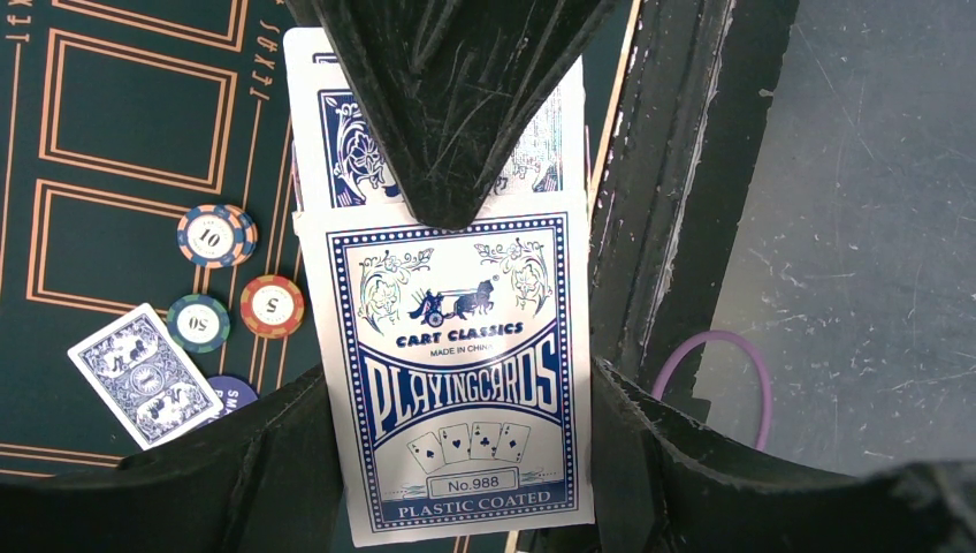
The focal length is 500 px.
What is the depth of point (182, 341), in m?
0.33
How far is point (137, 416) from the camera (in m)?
0.34
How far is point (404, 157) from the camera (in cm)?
9.1
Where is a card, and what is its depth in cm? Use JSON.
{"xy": [144, 377], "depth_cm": 33.4}
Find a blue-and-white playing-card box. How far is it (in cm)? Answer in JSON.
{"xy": [452, 322], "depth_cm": 11.5}
